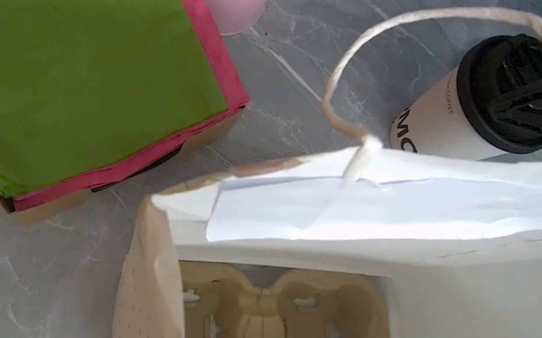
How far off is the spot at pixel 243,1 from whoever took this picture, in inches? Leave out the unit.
14.7
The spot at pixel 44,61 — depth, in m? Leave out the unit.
0.295
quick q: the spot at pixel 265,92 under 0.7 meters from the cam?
Yes
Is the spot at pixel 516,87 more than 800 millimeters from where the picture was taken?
No
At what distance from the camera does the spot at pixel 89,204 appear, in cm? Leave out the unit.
32.3
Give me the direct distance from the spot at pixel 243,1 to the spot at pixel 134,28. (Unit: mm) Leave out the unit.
105
